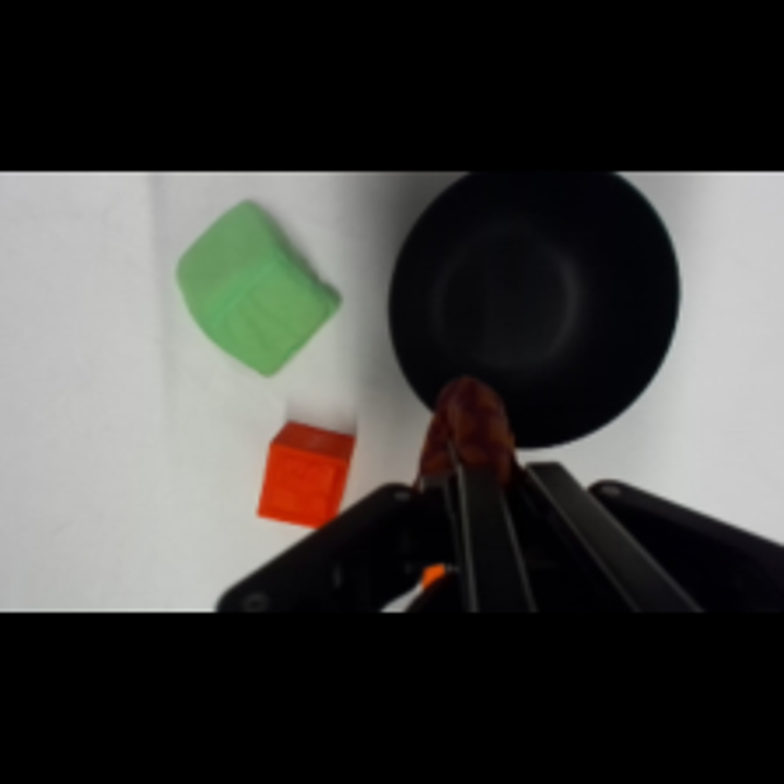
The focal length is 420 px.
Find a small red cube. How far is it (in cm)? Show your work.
Pixel: (309, 474)
Endpoints: (295, 524), (315, 428)
Span in pixels = sqrt((315 - 295)^2 + (524 - 428)^2) = 98 px
True span ≈ 7.0 cm
Distance from the camera = focal length * true span / span in pixels = 420 * 7.0 / 98 = 30.0 cm
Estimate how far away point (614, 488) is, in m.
0.109
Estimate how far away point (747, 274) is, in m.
0.311
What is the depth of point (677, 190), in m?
0.298
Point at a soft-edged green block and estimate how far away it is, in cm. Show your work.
Pixel: (257, 288)
Endpoints: (201, 236), (307, 342)
Span in pixels = sqrt((307 - 201)^2 + (342 - 236)^2) = 150 px
True span ≈ 10.5 cm
Distance from the camera = focal length * true span / span in pixels = 420 * 10.5 / 150 = 29.4 cm
